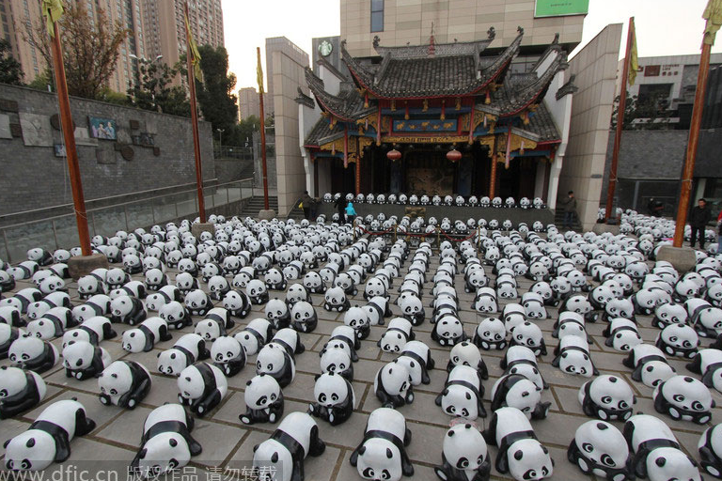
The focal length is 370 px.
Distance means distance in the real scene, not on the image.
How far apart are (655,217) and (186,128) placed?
27.4 metres

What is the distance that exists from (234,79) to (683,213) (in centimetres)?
3498

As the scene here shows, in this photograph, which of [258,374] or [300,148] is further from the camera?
[300,148]

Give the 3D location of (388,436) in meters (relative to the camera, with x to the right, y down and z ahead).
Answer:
(0.29, 2.03, 3.88)

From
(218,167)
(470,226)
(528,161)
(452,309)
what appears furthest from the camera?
(218,167)

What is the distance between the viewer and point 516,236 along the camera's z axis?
13.1 meters

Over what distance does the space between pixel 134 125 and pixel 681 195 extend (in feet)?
78.2

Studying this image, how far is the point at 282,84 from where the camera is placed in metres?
18.1

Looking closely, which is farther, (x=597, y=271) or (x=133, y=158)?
(x=133, y=158)

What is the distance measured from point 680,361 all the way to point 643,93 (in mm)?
45515

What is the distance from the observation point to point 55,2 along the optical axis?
8680 mm

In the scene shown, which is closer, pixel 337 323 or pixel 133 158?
pixel 337 323

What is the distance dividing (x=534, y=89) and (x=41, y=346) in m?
17.1

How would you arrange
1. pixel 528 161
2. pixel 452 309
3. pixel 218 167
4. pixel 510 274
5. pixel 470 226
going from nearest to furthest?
pixel 452 309, pixel 510 274, pixel 470 226, pixel 528 161, pixel 218 167

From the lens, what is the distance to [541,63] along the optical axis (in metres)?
19.4

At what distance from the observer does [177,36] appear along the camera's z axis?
209 feet

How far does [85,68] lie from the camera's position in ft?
72.7

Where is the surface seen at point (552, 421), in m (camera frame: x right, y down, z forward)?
(2.43, 2.30, 4.74)

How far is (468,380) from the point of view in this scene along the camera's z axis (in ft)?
15.6

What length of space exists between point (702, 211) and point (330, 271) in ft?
41.2

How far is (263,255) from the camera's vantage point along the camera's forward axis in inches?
436

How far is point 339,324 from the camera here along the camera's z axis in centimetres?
766

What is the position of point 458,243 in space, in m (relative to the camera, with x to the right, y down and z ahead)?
(3.48, 0.12, 13.30)
